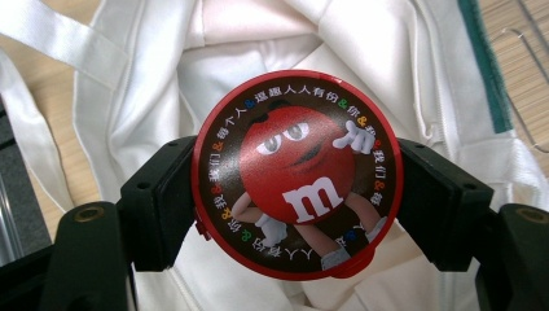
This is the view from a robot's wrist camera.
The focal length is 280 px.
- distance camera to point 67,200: 23.3 centimeters
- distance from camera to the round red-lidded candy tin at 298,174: 7.4 centimeters
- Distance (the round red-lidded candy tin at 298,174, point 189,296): 13.6 centimeters
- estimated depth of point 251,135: 7.6 centimeters
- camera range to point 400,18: 19.8 centimeters
